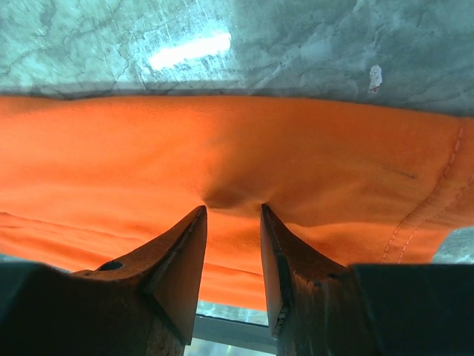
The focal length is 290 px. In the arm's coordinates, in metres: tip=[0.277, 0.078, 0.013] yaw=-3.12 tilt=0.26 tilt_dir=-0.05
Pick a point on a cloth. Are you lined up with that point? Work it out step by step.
Cloth: pixel (222, 148)
Going straight down, the gripper lands at: (234, 206)
Error right in the image ≈ -0.005 m
Error up in the image ≈ 0.039 m
Image right, in the arm's axes = (cos(yaw), sin(yaw)) = (cos(-3.12), sin(-3.12)) = (-1.000, -0.022)
Image up, in the arm's axes = (-sin(yaw), cos(yaw)) = (0.022, -1.000)
Move = error right * image right + error up * image up = -0.005 * (-1.000, -0.022) + 0.039 * (0.022, -1.000) = (0.006, -0.039) m
Target = tip + move = (0.277, 0.078) + (0.006, -0.039) = (0.283, 0.039) m
Length of the move = sqrt(0.006^2 + (-0.039)^2) = 0.039 m
Lined up (within 0.02 m)? 0.039 >= 0.02, so no
